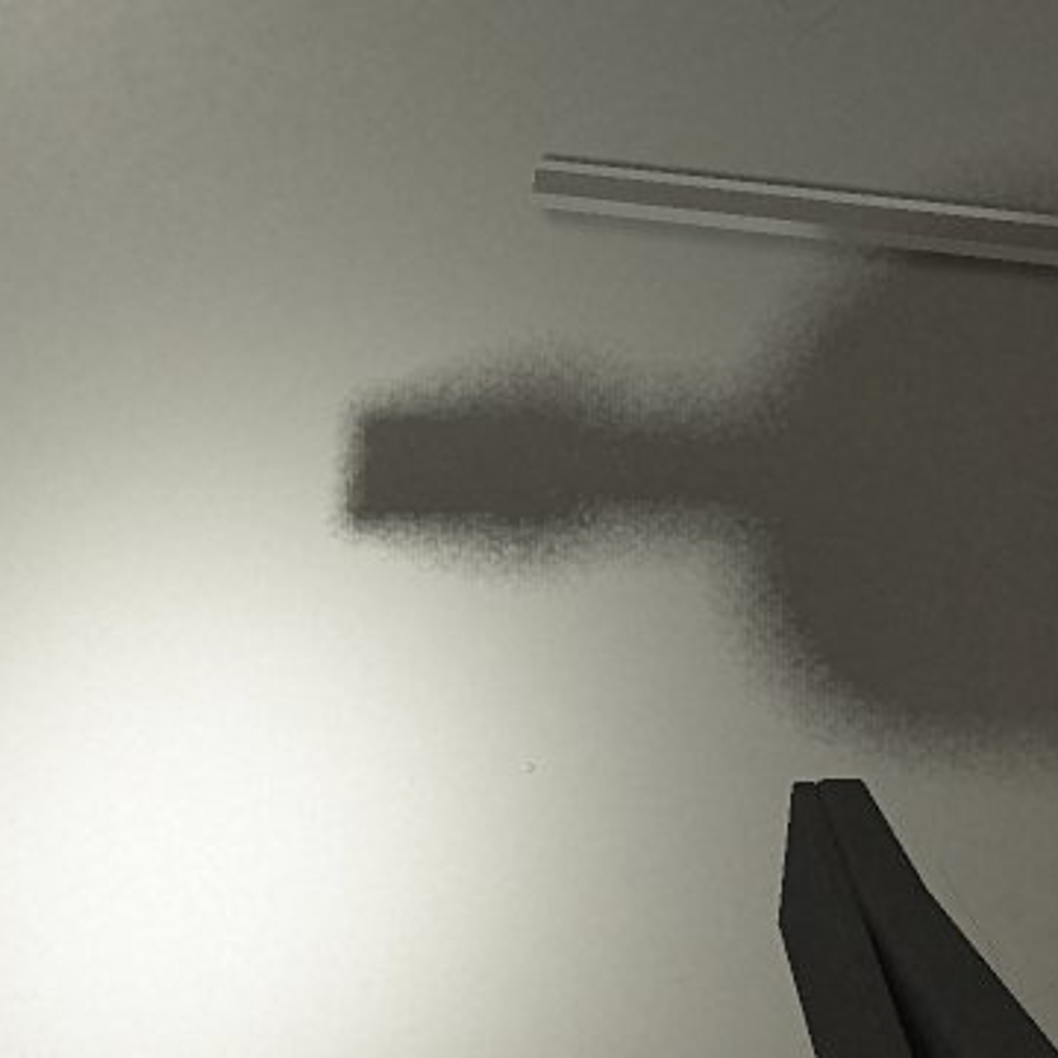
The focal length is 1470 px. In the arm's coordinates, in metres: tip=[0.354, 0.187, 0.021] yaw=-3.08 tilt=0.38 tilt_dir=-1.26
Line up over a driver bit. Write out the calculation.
Driver bit: pixel (812, 213)
Going straight down, the gripper lands at: (464, 683)
Gap right in the picture ~ 0.055 m
Gap up in the picture ~ 0.074 m
Picture right, in the arm's axes = (cos(yaw), sin(yaw)) = (cos(-3.08), sin(-3.08)) = (-0.998, -0.062)
Picture up, in the arm's axes = (-sin(yaw), cos(yaw)) = (0.062, -0.998)
Move = gap right * picture right + gap up * picture up = 0.055 * (-0.998, -0.062) + 0.074 * (0.062, -0.998) = (-0.050, -0.077) m
New position = tip + move = (0.354, 0.187) + (-0.050, -0.077) = (0.304, 0.110) m
Length of the move = sqrt((-0.050)**2 + (-0.077)**2) = 0.092 m
Already lined up (within 0.02 m)? 0.092 >= 0.02, so no
